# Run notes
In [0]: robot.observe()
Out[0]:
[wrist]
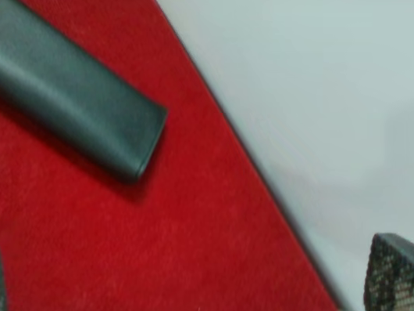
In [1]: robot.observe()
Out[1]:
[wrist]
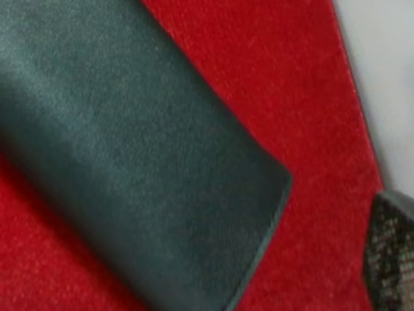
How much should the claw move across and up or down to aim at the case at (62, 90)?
left: 0.9 inches; up: 0.3 inches
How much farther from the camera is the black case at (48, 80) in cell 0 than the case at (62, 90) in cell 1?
6.7 inches
